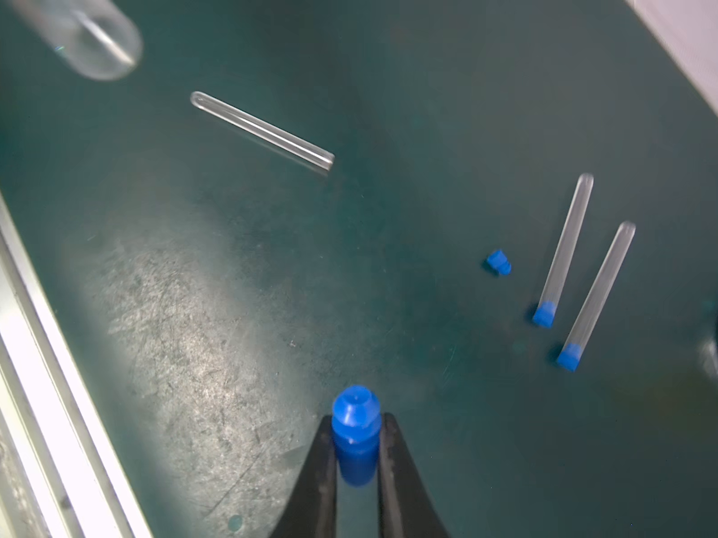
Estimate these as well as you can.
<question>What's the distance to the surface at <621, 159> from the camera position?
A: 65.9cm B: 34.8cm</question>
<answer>B</answer>
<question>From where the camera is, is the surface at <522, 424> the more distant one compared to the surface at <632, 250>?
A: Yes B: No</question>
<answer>B</answer>
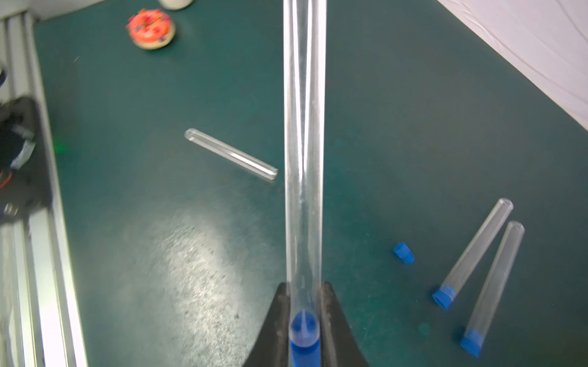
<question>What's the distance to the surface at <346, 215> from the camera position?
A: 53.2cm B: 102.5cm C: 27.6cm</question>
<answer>C</answer>
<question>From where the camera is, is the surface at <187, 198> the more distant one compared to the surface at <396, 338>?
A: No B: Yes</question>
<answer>B</answer>
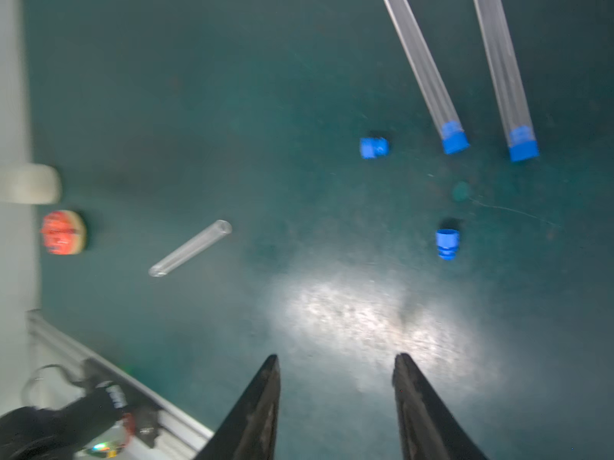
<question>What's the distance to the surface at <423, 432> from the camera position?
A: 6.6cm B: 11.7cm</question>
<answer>A</answer>
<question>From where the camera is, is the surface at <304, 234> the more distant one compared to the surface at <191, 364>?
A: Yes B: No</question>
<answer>B</answer>
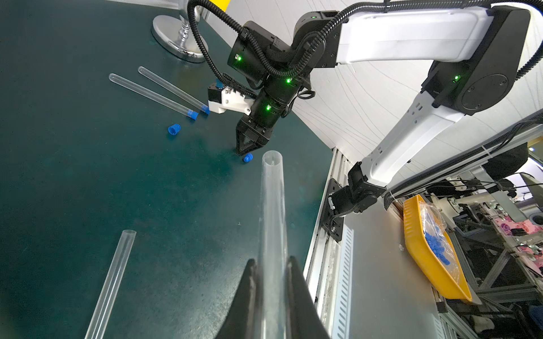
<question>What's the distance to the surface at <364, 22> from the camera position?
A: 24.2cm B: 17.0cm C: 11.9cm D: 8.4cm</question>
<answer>A</answer>
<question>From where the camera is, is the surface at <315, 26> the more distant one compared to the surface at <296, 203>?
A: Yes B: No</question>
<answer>B</answer>
